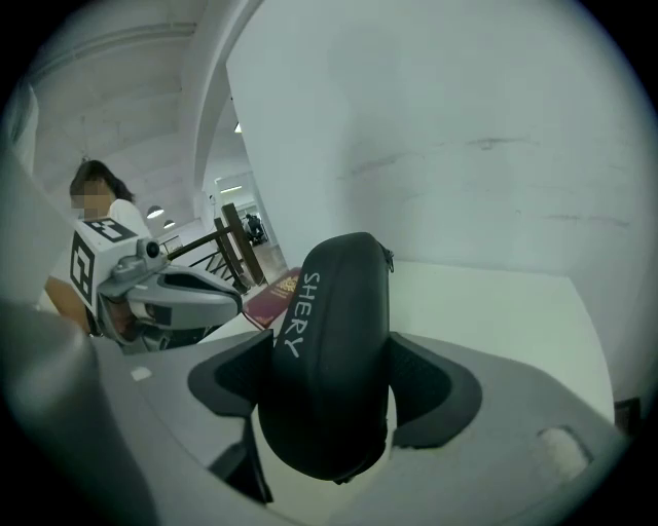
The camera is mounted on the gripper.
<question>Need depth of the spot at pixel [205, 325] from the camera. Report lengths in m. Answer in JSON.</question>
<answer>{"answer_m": 0.109}</answer>
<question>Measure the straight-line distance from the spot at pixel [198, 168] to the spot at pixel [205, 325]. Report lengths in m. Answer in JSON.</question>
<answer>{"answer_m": 3.736}</answer>
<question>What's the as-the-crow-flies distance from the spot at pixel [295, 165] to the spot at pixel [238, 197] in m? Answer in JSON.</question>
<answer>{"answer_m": 4.559}</answer>
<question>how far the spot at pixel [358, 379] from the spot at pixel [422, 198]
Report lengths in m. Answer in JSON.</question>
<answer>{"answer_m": 0.391}</answer>
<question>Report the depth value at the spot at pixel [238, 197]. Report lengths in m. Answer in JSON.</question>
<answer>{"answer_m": 4.001}</answer>
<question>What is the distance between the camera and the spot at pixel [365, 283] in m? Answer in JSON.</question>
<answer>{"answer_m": 0.106}</answer>
